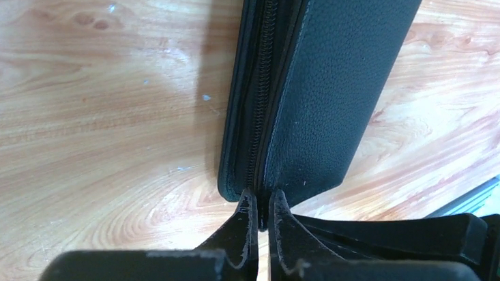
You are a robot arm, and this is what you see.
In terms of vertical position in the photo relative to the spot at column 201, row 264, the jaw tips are further up.
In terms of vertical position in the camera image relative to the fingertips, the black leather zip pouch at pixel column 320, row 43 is further up.
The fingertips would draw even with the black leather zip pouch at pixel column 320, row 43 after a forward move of 50 millimeters.
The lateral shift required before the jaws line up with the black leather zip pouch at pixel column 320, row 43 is 27 millimeters to the right.
